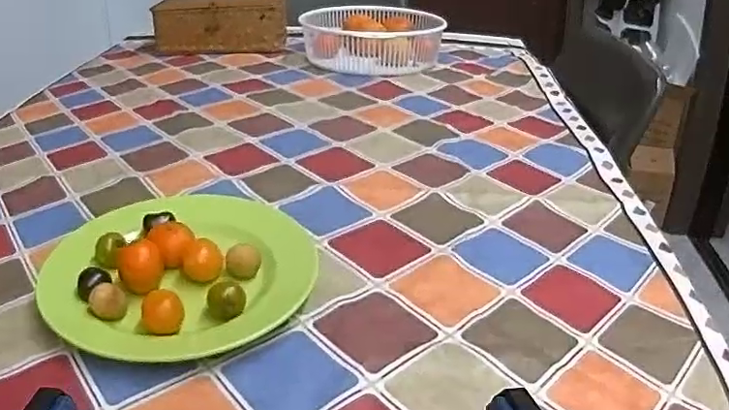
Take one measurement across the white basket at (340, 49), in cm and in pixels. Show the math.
Physical size ≈ 22.9 cm
Edge pixels: (304, 37), (441, 43)
Size in pixels = √((441 - 304)² + (43 - 37)²) = 137 px
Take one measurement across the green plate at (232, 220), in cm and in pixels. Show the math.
Physical size ≈ 21.7 cm
Edge pixels: (36, 295), (318, 263)
Size in pixels = √((318 - 36)² + (295 - 263)²) = 284 px
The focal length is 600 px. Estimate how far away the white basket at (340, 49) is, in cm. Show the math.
Distance = focal length × physical size / size in pixels = 600 × 22.9 / 137 = 100.3 cm
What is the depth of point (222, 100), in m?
0.86
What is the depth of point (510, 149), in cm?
67.8
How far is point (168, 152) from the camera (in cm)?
69.6
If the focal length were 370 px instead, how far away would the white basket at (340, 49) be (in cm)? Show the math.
Distance = focal length × physical size / size in pixels = 370 × 22.9 / 137 = 61.8 cm
